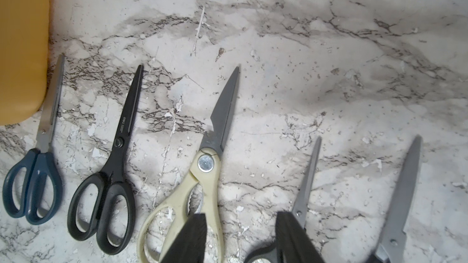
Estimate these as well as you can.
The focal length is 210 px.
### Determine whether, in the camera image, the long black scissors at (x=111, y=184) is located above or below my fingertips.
above

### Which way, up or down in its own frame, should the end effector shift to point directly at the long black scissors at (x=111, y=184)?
down

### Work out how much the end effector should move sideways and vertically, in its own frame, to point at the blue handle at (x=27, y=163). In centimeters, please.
22.2 left; 6.4 down

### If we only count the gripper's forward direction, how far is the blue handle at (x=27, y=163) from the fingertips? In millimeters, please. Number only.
112

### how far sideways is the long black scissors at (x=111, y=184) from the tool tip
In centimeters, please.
12.2 left

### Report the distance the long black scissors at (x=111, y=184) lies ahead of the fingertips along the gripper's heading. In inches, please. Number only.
3.6

